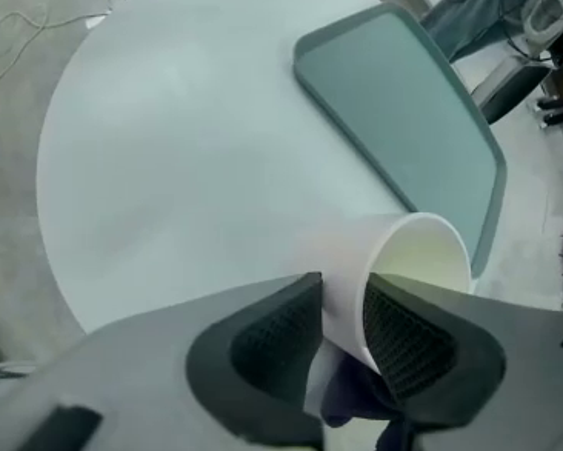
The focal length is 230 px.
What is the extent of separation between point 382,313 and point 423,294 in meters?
0.019

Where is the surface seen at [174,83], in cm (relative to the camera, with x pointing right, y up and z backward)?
(-8.3, 9.7, -14.9)

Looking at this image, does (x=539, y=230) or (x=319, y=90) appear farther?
(x=539, y=230)

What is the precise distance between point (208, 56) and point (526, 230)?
276.2 cm

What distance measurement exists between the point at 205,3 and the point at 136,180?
0.527 feet

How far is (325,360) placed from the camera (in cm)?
18.1

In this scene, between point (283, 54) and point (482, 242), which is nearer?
point (283, 54)

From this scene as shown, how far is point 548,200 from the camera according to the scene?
1.751 m

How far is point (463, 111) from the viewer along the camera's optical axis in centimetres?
24.6

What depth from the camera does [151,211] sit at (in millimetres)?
150

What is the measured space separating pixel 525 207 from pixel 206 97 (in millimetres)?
2751

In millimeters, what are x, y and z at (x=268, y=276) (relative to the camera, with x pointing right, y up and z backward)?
(-9, -36, -171)

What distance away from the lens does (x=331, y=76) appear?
0.184 metres

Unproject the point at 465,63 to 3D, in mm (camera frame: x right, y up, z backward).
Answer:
(1526, 1324, -1248)

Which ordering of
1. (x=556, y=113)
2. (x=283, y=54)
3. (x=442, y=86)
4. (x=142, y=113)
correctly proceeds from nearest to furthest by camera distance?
(x=142, y=113) → (x=283, y=54) → (x=442, y=86) → (x=556, y=113)

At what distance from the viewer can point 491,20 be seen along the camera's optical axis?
41.8cm

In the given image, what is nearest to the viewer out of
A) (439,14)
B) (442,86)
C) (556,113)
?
(442,86)

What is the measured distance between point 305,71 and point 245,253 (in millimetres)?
158

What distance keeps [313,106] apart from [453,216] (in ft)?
0.687

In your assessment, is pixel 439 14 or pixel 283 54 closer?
pixel 283 54

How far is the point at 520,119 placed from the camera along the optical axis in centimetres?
158.7

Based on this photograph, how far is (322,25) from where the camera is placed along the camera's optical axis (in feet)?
0.593

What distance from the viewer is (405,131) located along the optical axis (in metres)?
0.210
